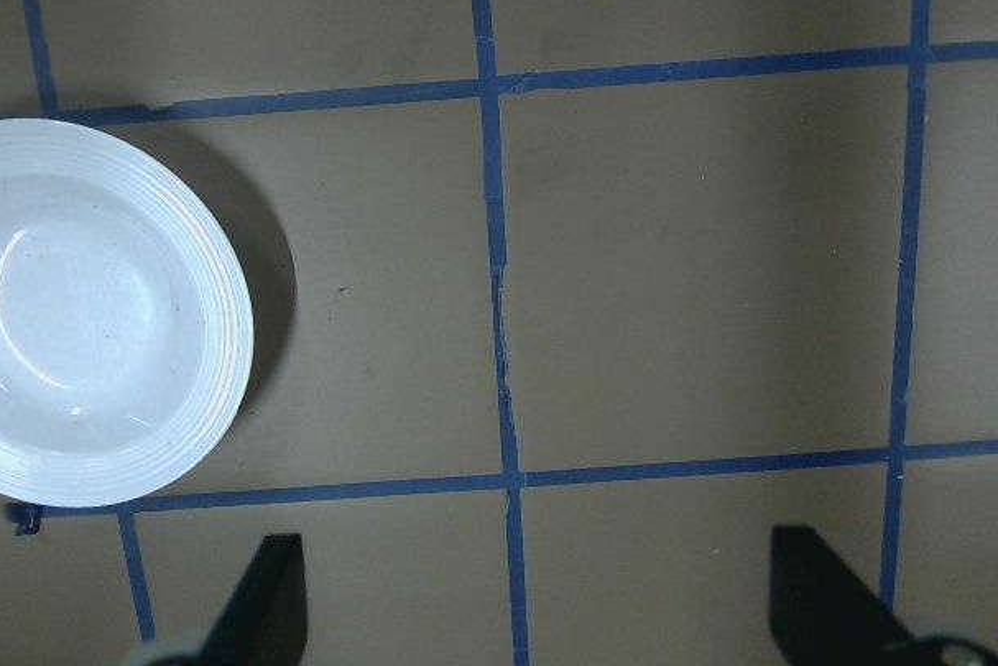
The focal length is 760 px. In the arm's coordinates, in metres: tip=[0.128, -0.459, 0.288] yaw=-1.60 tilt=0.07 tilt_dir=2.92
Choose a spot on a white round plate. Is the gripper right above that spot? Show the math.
White round plate: pixel (101, 313)
Going straight down, the gripper lands at: (504, 290)
Error right in the image ≈ -0.234 m
Error up in the image ≈ -0.009 m
Image right, in the arm's axes = (cos(yaw), sin(yaw)) = (cos(-1.60), sin(-1.60)) = (-0.029, -1.000)
Image up, in the arm's axes = (-sin(yaw), cos(yaw)) = (1.000, -0.029)
Move = error right × image right + error up × image up = -0.234 × (-0.029, -1.000) + (-0.009) × (1.000, -0.029) = (-0.002, 0.234) m
Target = tip + move = (0.128, -0.459) + (-0.002, 0.234) = (0.126, -0.225) m
Distance to move = √((-0.002)² + 0.234²) = 0.234 m
Lined up (within 0.02 m)? 0.234 ≥ 0.02, so no
